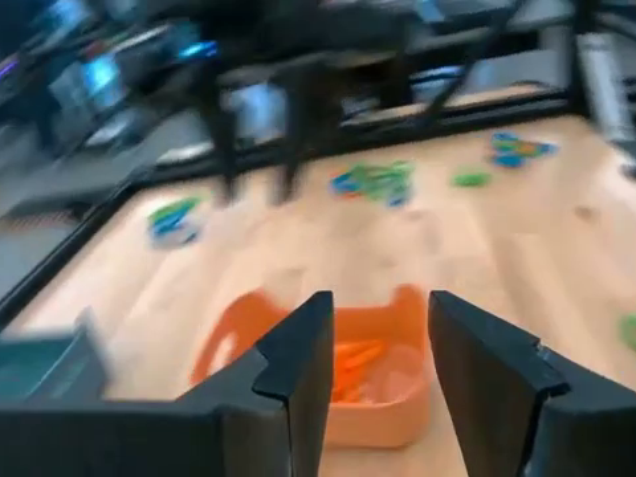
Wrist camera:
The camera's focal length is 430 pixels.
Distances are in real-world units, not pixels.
d(the spot at 616,133, the spot at 498,410)	58.3 cm
measured depth of the spot at 424,125	63.9 cm
measured distance the spot at 526,44 to the spot at 8,179	479.2 cm
measured distance the spot at 122,73 to the spot at 424,125	46.3 cm
depth margin the spot at 8,179 over the spot at 616,133	368.3 cm
